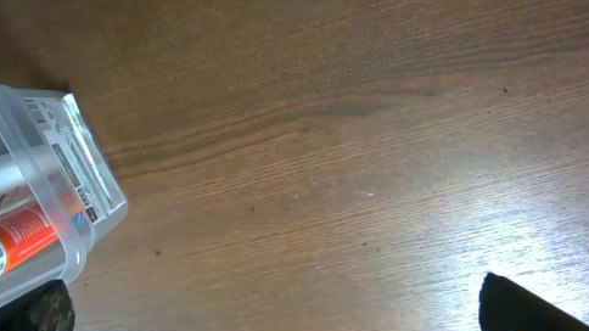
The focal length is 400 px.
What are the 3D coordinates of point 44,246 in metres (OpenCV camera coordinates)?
(-0.148, 0.048, 0.222)

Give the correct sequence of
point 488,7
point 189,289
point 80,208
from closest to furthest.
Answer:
point 80,208
point 488,7
point 189,289

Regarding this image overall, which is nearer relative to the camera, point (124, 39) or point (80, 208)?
point (80, 208)

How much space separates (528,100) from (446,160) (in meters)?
0.070

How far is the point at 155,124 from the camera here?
0.976ft

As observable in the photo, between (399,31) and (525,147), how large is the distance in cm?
12.5

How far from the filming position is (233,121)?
29.7cm

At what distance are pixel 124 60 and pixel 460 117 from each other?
9.96 inches

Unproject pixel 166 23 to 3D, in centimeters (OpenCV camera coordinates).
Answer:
(-9.5, -10.5, 28.3)

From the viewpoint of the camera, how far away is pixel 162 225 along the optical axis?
1.028 ft

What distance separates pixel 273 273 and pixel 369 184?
4.12 inches

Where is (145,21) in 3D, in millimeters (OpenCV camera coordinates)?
(-111, -107, 283)

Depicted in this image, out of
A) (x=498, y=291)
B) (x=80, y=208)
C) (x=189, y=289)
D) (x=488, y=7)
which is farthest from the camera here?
(x=189, y=289)

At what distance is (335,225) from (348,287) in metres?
0.053

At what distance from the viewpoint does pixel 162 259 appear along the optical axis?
1.048 feet

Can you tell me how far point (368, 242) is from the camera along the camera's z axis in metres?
0.315

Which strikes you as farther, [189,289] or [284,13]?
[189,289]

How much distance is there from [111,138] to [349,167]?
0.187 meters

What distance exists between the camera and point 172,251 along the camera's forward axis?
31.8 centimetres

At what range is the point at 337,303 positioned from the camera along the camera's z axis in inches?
12.82

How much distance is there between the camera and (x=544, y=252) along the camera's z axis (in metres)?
0.316

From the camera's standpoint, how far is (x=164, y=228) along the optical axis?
314mm

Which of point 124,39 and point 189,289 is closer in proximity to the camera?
point 124,39
